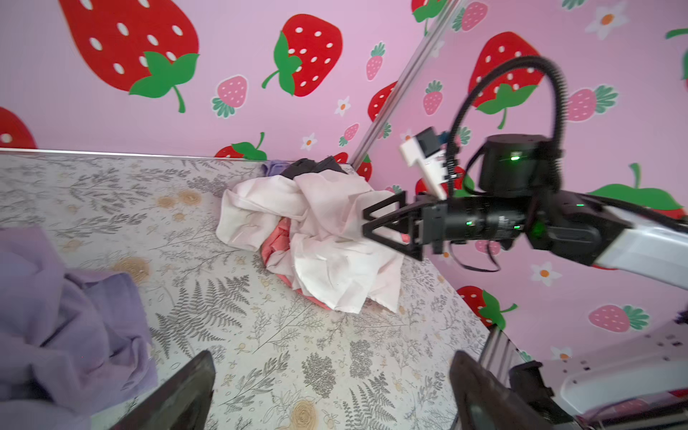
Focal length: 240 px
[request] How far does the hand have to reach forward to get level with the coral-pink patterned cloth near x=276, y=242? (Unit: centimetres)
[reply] 33.8 cm
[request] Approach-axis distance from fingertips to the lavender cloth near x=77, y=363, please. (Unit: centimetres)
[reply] 8.5 cm
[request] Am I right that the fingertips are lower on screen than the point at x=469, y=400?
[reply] No
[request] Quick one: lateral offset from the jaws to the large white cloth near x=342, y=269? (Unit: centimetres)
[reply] Right 1.7 cm
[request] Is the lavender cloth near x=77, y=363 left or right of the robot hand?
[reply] Left
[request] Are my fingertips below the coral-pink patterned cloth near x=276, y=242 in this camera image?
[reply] Yes
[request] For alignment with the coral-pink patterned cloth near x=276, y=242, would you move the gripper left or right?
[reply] Left
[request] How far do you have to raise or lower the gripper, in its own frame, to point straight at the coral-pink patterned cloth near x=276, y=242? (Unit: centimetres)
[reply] Down 14.8 cm
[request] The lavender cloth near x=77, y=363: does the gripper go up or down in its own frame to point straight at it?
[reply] Down
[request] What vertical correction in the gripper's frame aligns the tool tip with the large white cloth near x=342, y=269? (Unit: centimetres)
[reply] Down 15.8 cm
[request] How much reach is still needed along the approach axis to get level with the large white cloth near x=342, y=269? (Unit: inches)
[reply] 10.7 in
